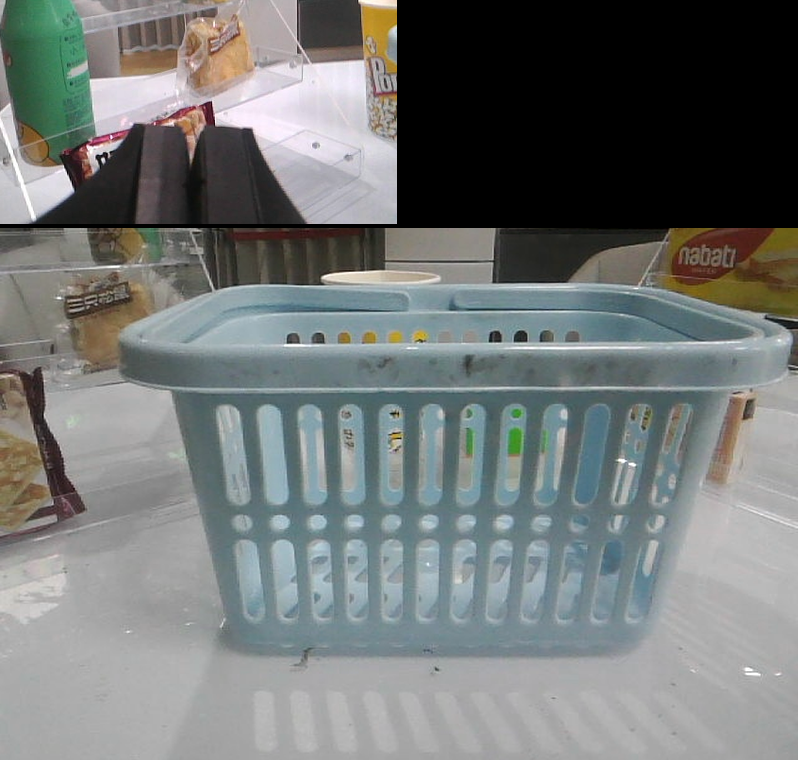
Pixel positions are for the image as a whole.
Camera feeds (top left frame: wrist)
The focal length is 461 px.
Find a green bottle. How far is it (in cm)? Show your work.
Pixel: (42, 37)
Edges: (1, 41), (82, 29)
Size in the image = √((82 − 1)² + (41 − 29)²) = 82 px
Actual size ≈ 6.2 cm
Distance from the camera = focal length × actual size / size in the image = 461 × 6.2 / 82 = 34.9 cm
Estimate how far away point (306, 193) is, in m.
0.502
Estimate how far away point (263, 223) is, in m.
0.078
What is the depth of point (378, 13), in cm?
55.9
